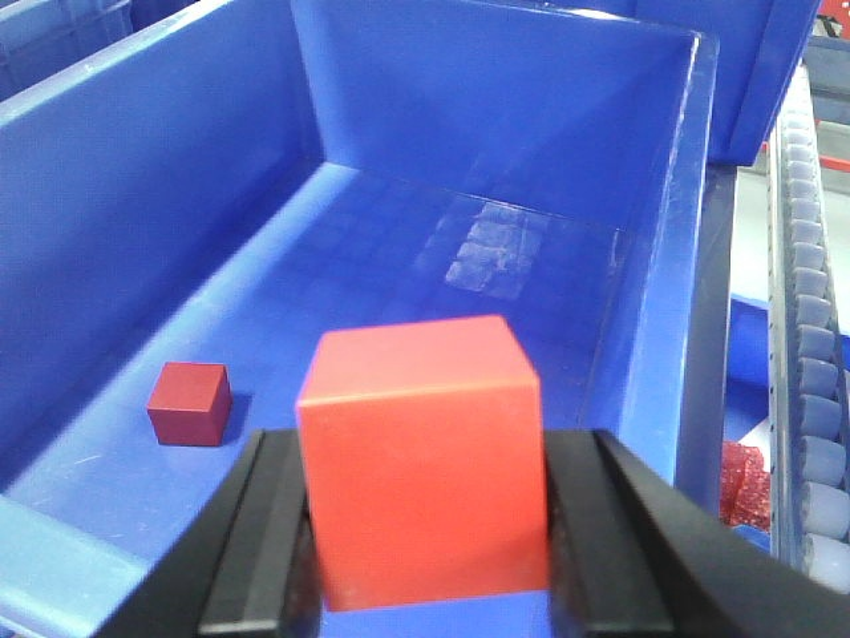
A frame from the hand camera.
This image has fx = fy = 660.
[request] Compared with the spot now at the image centre, does the red cube at (190,402) slip out of the picture earlier or later when the camera turns right?
[reply] earlier
[request] If a marble started at the blue crate at (296,169) and rolled straight toward the left edge of the photo, would it cross the photo's centre line?
[reply] no
